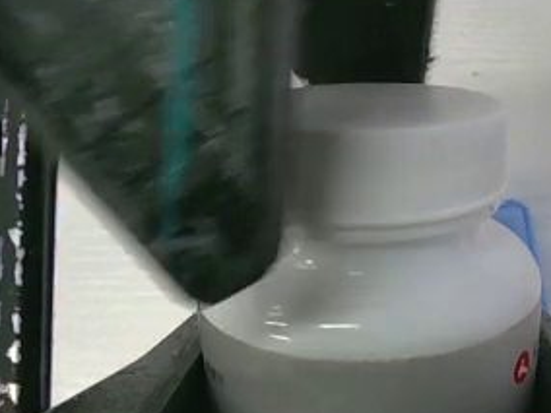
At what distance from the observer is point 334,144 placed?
0.088 meters

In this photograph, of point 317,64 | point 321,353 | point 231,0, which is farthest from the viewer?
point 317,64

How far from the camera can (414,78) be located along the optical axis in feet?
0.393

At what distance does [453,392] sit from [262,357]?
2.4 centimetres

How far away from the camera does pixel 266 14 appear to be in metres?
0.062

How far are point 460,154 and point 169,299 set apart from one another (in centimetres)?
24.6

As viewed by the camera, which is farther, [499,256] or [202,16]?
[499,256]

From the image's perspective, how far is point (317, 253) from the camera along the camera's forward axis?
0.093 m

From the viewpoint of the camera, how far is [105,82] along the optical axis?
6.7 cm

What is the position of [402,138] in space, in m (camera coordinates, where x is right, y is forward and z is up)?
(0.015, 0.086, 0.008)

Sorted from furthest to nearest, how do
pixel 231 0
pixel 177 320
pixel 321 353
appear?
1. pixel 177 320
2. pixel 321 353
3. pixel 231 0

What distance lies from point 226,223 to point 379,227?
24 millimetres

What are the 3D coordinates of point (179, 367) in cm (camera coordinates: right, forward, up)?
(-1.3, 10.8, -2.3)

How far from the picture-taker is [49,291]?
33.5cm

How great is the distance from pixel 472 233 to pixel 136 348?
9.82 inches

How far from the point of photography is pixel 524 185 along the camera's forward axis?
0.290 m

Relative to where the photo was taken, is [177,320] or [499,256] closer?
[499,256]

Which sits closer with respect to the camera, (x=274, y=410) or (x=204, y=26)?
(x=204, y=26)

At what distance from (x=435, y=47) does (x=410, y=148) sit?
23.1 centimetres

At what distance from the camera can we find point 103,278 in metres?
0.330

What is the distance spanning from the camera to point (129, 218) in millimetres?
75

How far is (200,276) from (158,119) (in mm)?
17

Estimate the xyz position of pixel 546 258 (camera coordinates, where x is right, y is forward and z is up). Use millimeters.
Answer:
(106, 286, -21)
